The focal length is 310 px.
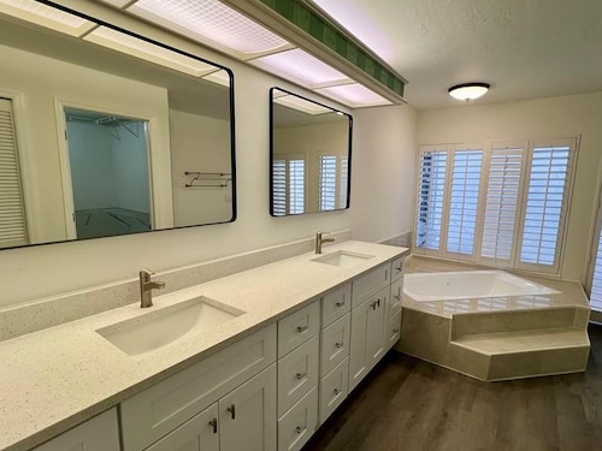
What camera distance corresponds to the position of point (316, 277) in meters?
1.73

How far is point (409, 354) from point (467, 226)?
6.19 ft

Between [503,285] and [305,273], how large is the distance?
262 centimetres

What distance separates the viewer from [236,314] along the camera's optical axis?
4.21 feet

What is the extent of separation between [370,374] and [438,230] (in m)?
2.27

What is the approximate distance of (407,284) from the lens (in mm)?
3187

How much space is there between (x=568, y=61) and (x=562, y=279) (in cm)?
221

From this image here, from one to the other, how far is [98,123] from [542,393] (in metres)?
3.03

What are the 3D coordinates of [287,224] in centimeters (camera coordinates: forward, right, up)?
(217, -9, 1)

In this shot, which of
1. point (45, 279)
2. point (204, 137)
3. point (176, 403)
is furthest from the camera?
point (204, 137)

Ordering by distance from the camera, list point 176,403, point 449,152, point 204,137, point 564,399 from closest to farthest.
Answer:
point 176,403 → point 204,137 → point 564,399 → point 449,152

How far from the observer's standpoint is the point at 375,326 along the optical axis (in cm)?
214

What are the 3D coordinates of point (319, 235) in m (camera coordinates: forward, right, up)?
(2.28, 0.14, -0.07)

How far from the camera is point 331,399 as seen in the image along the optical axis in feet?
5.75

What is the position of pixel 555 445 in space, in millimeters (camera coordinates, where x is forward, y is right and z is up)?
(1691, 1427, -1232)

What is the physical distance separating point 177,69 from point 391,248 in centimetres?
189

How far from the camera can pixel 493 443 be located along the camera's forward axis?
1716mm

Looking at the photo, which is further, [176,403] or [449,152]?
[449,152]

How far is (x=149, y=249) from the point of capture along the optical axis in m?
1.42

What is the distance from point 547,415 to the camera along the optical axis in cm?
191

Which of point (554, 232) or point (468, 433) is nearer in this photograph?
point (468, 433)

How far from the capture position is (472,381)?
2249 millimetres

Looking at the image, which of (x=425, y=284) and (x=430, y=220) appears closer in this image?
(x=425, y=284)
